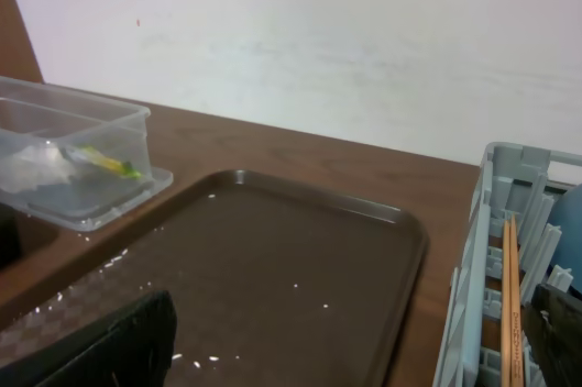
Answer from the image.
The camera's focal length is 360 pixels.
delta to the chopstick at <505, 355> (gripper frame) = 0.118 metres right, 0.150 metres down, 0.115 metres forward.
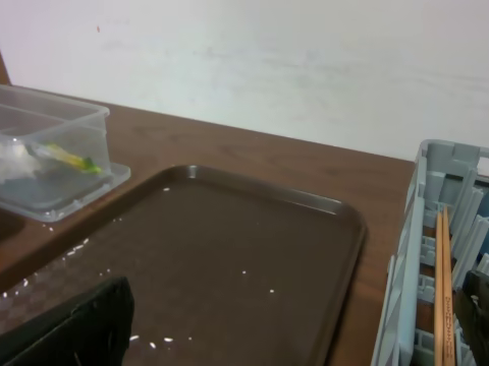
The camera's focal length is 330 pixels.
delta to the chopstick at <438, 321> (gripper frame) = 0.124 metres right, 0.150 metres down, 0.130 metres forward.
